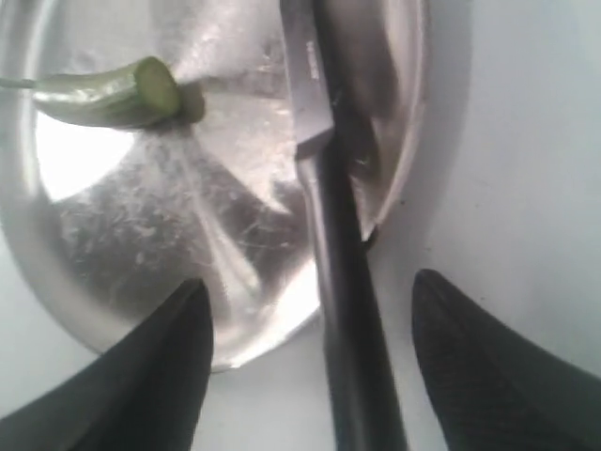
The range offset of the spot at (373, 120) beyond the spot at (417, 389) is nine centimetres.
In this image, the depth of the spot at (474, 400) is roughly seven centimetres.
The z-distance from the camera to the spot at (249, 229) is twenty centimetres.
Straight-line distance, the spot at (249, 229) to the spot at (155, 364): twelve centimetres.
Behind the spot at (155, 364), at a greater camera distance, sits the spot at (19, 91), by nineteen centimetres.
From the viewpoint of this photo, the spot at (154, 40) is twenty-four centimetres away.
